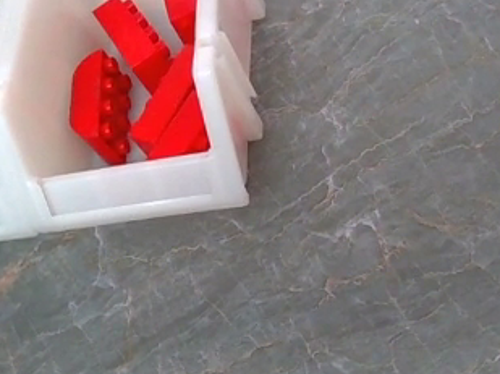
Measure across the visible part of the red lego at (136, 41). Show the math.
True size ~ 2.4 cm
Edges: (120, 54), (152, 30)
Apparent size = sqrt((152 - 120)**2 + (54 - 30)**2) = 40 px
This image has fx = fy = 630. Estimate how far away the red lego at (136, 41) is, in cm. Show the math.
Distance = focal length * true size / apparent size = 630 * 2.4 / 40 = 37.8 cm
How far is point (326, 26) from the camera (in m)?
0.38
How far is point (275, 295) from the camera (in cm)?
31.2
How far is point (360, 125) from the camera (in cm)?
33.9
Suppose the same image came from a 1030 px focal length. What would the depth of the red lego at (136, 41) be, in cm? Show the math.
Distance = focal length * true size / apparent size = 1030 * 2.4 / 40 = 61.8 cm
